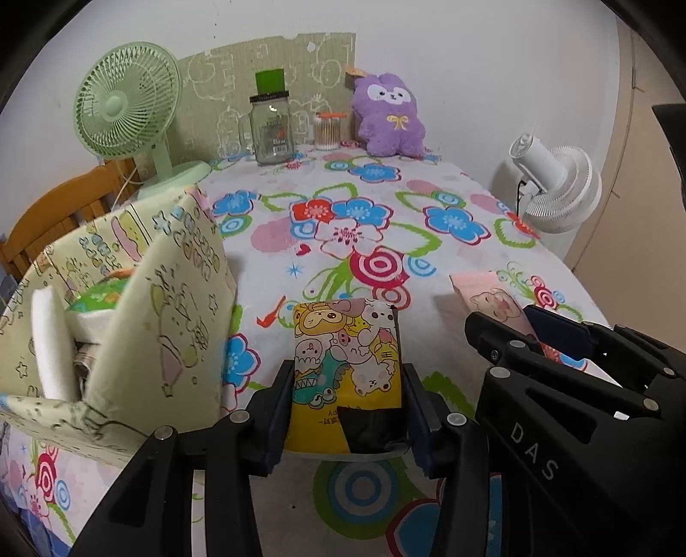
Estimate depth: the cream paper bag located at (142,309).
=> roughly 3.0 inches
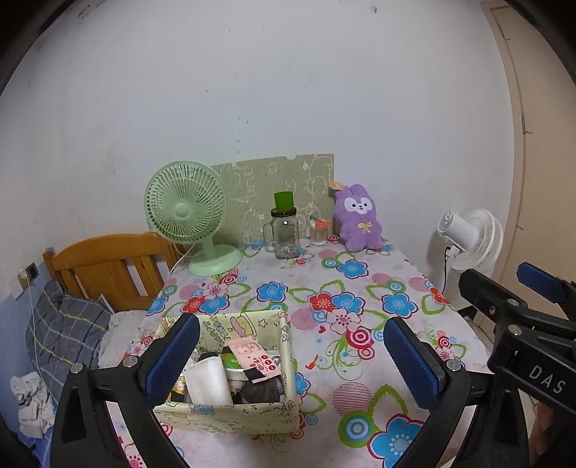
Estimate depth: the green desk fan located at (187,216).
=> roughly 18.6 inches
